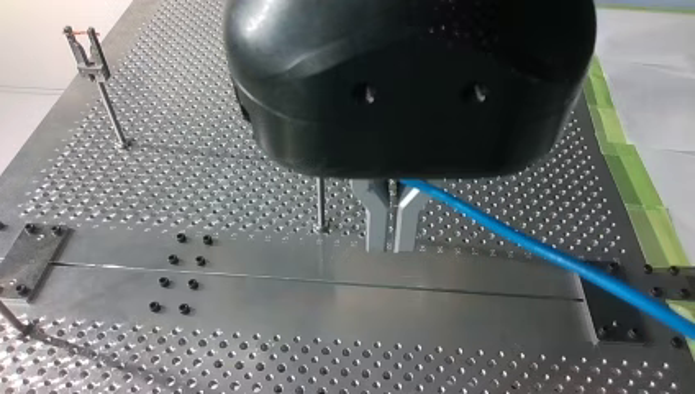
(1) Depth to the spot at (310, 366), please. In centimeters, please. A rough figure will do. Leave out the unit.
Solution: 48
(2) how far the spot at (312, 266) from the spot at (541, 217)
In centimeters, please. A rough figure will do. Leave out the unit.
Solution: 29
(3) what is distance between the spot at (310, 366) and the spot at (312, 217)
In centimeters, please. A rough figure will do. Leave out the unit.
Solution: 19
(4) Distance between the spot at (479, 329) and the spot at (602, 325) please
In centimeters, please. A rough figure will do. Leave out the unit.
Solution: 13
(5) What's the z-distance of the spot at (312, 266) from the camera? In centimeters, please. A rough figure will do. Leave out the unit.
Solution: 55
